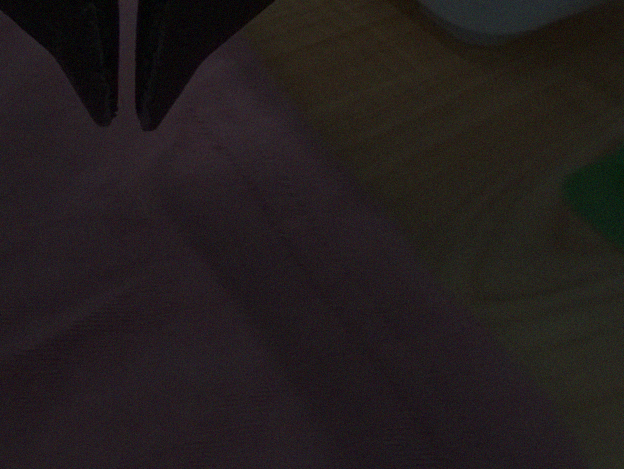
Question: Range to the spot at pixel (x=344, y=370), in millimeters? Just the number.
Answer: 137

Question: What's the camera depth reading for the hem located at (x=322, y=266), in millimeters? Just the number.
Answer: 152

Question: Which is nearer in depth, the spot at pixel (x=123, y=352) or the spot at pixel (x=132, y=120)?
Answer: spot at pixel (x=123, y=352)

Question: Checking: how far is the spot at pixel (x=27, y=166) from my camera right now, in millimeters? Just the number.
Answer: 163

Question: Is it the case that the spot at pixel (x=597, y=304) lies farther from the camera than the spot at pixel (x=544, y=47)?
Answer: Nope

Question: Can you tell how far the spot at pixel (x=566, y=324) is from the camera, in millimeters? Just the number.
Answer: 150

